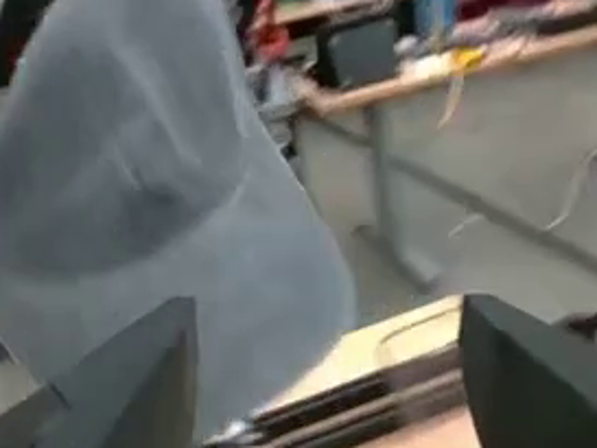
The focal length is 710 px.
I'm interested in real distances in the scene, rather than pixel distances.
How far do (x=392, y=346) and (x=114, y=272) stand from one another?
0.60 metres

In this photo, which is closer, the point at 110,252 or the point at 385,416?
the point at 110,252

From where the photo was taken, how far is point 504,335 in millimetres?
90

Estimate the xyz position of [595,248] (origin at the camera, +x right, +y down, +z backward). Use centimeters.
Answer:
(109.1, 8.7, -266.0)

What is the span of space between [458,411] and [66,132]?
571mm

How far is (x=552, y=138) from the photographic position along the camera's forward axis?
3664 millimetres

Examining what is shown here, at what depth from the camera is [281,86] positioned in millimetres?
2279

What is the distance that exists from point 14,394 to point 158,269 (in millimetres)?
2404

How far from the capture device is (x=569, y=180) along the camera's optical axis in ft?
10.54

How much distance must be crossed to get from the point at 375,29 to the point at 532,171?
4.550 ft

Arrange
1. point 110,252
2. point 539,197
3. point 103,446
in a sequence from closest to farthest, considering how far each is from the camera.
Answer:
point 103,446 < point 110,252 < point 539,197

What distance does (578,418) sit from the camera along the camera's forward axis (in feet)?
0.24

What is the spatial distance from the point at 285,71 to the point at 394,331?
5.363ft

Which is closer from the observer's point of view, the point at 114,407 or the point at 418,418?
the point at 114,407

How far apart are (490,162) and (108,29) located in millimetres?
3470

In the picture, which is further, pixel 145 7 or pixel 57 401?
pixel 145 7

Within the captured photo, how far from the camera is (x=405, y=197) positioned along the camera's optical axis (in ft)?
11.14

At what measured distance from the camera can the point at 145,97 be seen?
0.26m

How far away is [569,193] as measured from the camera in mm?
3104

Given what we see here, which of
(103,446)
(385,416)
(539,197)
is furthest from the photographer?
(539,197)

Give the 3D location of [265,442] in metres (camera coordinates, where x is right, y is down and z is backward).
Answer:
(-0.033, 0.215, -0.699)

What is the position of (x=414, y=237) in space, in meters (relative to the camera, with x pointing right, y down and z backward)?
(0.484, 0.054, -3.013)

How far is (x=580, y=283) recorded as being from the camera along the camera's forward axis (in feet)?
8.12
